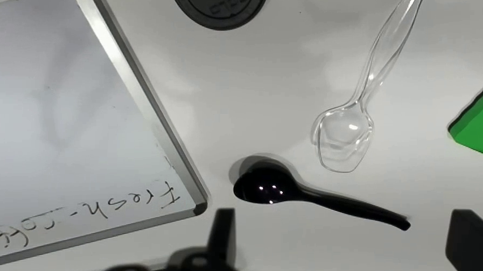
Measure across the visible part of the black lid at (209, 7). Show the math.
Physical size ≈ 6.3 cm
Endpoints: (180, 7), (260, 7)
Size in pixels = 260 − 180 = 80 px
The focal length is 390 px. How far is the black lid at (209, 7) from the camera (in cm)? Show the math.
Depth = focal length × physical size ÷ size in pixels = 390 × 6.3 ÷ 80 = 30.7 cm
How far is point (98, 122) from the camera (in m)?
0.371
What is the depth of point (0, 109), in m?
0.354
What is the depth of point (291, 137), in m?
0.413
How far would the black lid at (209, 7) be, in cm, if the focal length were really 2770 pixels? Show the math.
Depth = focal length × physical size ÷ size in pixels = 2770 × 6.3 ÷ 80 = 218.1 cm
